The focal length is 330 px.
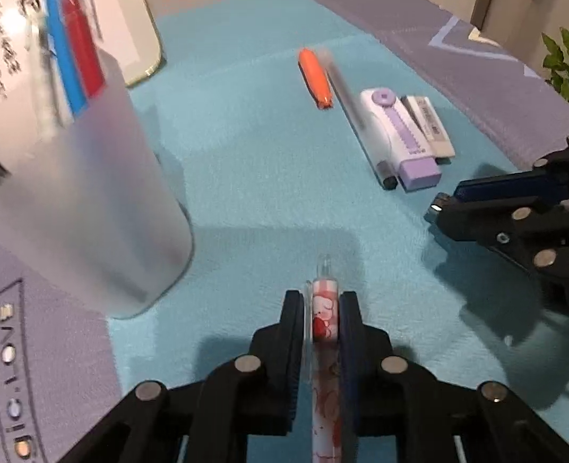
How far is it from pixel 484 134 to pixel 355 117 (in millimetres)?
91

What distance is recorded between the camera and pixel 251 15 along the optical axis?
297mm

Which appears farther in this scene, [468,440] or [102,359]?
[102,359]

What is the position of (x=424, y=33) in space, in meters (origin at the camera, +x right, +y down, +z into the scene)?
(0.136, -0.201, 0.262)

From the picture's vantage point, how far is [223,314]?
13.7 cm

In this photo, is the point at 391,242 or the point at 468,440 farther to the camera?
the point at 391,242

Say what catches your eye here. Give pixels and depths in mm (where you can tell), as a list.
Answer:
- teal cloth (248, 169): 178 mm
- purple correction tape (401, 137): 166 mm
- blue pen (62, 48)
- framed sign (5, 15)
- frosted cup (74, 196): 80 mm
- pink patterned pen (326, 382): 110 mm

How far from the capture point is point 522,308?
122 millimetres

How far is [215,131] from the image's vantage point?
7.76 inches

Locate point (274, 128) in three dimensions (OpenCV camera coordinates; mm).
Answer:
(-7, -63, 195)

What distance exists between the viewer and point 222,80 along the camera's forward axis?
0.748 feet

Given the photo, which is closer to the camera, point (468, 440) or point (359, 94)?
point (468, 440)

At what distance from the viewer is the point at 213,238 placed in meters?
0.157

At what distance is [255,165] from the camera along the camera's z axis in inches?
7.07

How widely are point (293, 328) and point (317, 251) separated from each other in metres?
0.056

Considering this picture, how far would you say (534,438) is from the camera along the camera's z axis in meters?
0.043

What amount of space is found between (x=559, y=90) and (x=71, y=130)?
1.913ft
